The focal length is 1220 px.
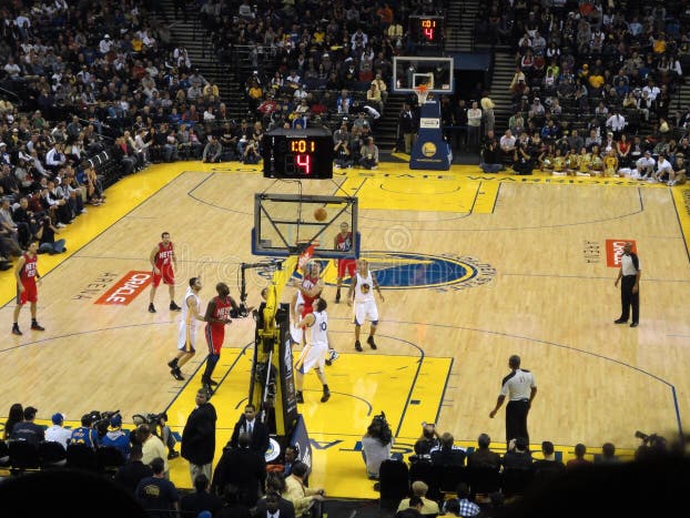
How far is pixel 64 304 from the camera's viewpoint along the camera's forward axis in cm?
2106

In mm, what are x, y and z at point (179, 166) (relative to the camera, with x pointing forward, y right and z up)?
(33526, -4572, 2538)

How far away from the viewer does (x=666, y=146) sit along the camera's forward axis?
107 ft

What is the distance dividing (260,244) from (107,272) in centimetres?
659

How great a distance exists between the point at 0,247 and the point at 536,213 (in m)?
12.0

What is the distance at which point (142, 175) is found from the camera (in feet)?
106

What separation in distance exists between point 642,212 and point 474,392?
1277 centimetres

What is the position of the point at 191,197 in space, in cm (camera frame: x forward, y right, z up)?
(2954, -373, 148)

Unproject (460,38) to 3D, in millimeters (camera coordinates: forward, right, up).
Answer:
(39939, 3796, 7229)

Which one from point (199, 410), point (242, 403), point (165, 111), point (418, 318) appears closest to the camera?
point (199, 410)

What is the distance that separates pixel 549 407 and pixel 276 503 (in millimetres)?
6119

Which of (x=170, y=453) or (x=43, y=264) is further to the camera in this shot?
(x=43, y=264)

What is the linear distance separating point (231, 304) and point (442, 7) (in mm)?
26438

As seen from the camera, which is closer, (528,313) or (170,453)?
(170,453)

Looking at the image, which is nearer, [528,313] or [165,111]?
[528,313]

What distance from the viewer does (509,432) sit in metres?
14.6

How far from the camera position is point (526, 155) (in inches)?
1302

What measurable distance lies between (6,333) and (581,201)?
1518cm

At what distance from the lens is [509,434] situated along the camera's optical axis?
1457cm

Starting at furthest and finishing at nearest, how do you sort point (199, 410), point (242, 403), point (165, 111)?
point (165, 111), point (242, 403), point (199, 410)

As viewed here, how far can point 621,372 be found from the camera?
695 inches

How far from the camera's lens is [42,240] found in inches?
962

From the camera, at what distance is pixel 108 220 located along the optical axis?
1071 inches
